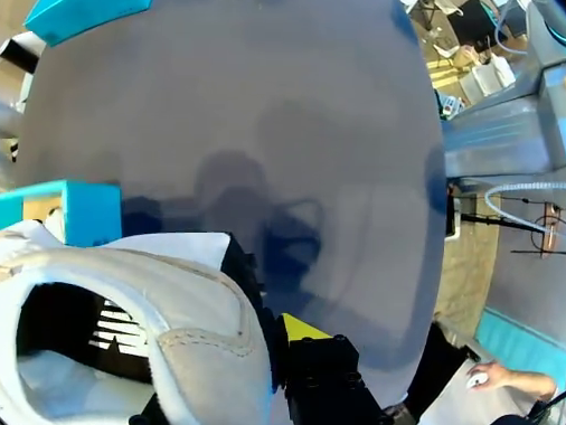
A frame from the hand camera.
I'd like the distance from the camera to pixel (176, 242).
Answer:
Around 11.0 cm
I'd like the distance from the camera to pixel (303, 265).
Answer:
Around 38.3 cm
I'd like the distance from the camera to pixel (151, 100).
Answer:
Around 32.5 cm
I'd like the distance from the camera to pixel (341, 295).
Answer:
Around 39.8 cm
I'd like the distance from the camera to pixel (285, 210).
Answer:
Around 37.3 cm
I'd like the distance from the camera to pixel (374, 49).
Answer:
Around 39.2 cm
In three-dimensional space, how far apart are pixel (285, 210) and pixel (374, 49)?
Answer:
Around 40.0 cm
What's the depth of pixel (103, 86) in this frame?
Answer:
Around 30.3 cm
